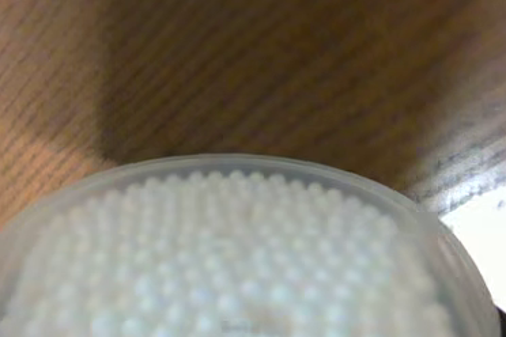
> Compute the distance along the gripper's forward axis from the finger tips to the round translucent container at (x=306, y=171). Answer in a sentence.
In the pointing direction, the distance still to close between the jaws and the round translucent container at (x=306, y=171) is 2.0 cm.
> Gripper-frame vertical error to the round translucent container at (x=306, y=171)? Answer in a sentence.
In the gripper frame, the vertical correction needed to align with the round translucent container at (x=306, y=171) is 1.8 cm up.
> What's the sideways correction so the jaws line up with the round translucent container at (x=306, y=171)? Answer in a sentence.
The left/right displacement of the round translucent container at (x=306, y=171) relative to the tool tip is 2.2 cm to the right.
